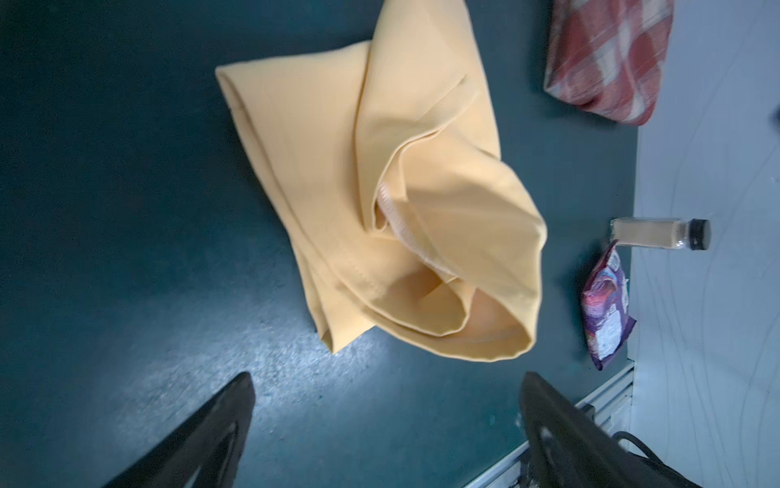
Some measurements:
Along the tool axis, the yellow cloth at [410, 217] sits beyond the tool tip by 0.100 m.
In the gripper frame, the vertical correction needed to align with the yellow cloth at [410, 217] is 0.019 m up.
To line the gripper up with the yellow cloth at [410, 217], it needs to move 0.017 m to the right.
